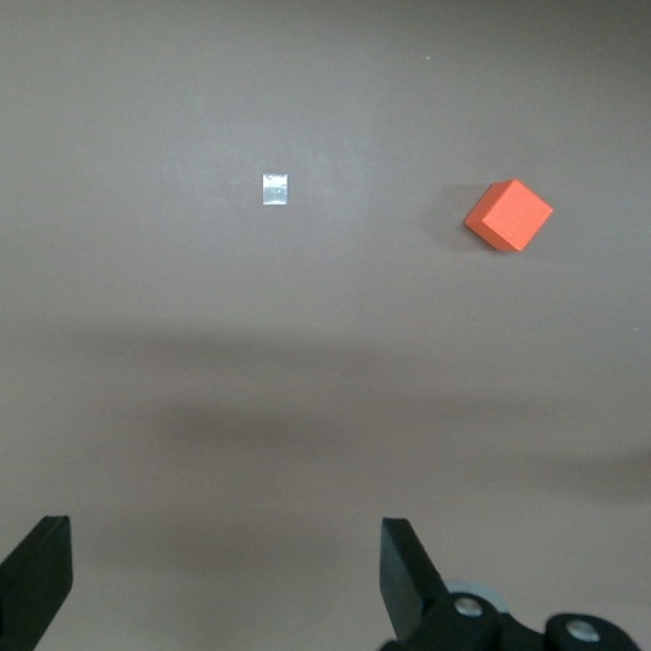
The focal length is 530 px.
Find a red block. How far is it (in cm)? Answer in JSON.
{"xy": [510, 213], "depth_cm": 48.9}
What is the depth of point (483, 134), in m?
0.523
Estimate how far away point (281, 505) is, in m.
0.590
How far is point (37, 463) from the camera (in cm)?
58.1
